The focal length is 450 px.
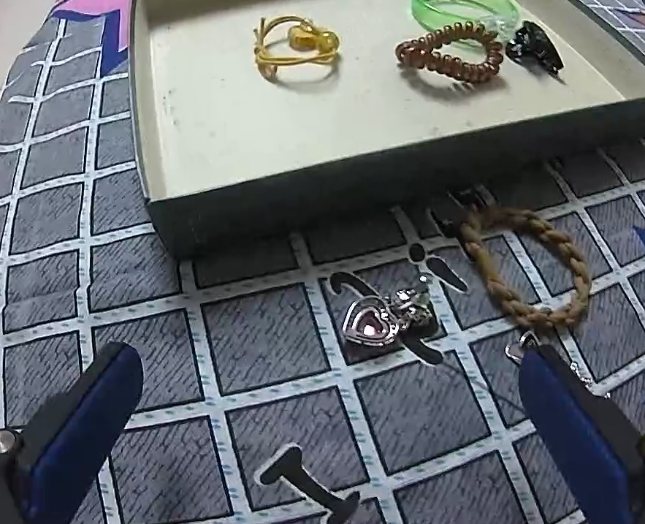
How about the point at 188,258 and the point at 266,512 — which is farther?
the point at 188,258

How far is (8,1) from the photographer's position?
1.471m

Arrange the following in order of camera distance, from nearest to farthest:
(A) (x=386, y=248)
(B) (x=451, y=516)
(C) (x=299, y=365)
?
(B) (x=451, y=516) → (C) (x=299, y=365) → (A) (x=386, y=248)

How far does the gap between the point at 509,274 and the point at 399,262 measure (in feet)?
0.146

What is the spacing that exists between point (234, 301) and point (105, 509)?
0.087m

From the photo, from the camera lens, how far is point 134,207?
0.179 m

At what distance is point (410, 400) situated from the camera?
0.141 metres

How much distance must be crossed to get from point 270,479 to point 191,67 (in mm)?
210

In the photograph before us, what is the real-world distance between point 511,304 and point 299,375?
79 mm

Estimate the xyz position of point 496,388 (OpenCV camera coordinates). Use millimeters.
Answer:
(59, 44, 143)

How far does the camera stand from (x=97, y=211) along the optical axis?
0.177 metres

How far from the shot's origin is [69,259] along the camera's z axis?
0.164 metres

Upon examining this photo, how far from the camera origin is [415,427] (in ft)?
0.446

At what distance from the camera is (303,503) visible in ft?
0.404

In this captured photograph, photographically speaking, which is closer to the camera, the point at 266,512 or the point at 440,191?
the point at 266,512

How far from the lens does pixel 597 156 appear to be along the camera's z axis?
20.3 cm

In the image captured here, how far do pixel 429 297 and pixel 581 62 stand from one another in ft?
0.728

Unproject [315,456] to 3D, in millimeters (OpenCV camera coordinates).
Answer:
(-2, 61, 131)

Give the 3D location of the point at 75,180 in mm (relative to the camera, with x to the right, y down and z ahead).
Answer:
(-116, -36, 186)

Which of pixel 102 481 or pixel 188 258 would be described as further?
pixel 188 258

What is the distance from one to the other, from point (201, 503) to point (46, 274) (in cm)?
10.9

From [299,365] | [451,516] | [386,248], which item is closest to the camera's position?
[451,516]

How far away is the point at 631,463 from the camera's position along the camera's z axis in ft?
0.201
